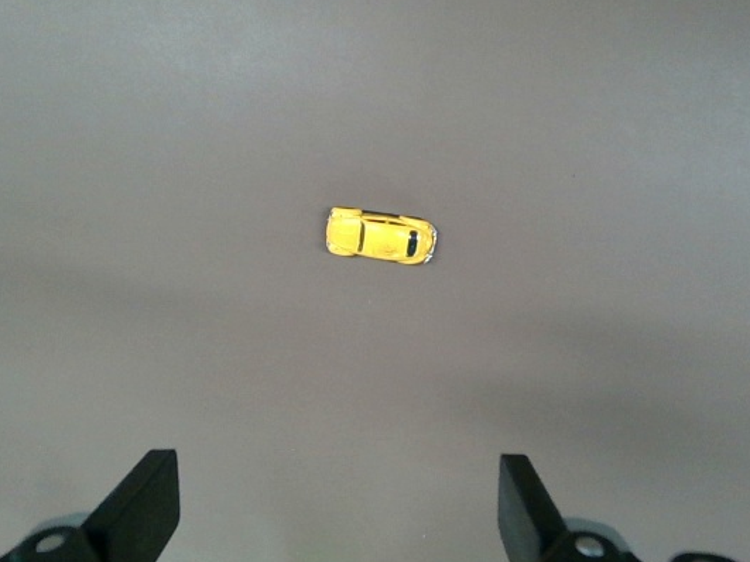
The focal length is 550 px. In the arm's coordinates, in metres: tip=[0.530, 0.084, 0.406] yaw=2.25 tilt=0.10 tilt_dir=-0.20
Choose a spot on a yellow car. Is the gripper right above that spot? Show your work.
Yellow car: pixel (399, 239)
Spot straight below the gripper: (394, 257)
Error right in the image ~ 0.004 m
Error up in the image ~ 0.018 m
Image right, in the arm's axes = (cos(yaw), sin(yaw)) = (cos(2.25), sin(2.25)) = (-0.628, 0.778)
Image up, in the arm's axes = (-sin(yaw), cos(yaw)) = (-0.778, -0.628)
Move = error right * image right + error up * image up = 0.004 * (-0.628, 0.778) + 0.018 * (-0.778, -0.628) = (-0.017, -0.008) m
Goal = tip + move = (0.530, 0.084) + (-0.017, -0.008) = (0.513, 0.076) m
Length of the move = sqrt((-0.017)**2 + (-0.008)**2) = 0.019 m
Lined up (within 0.02 m)? 0.019 < 0.02, so yes
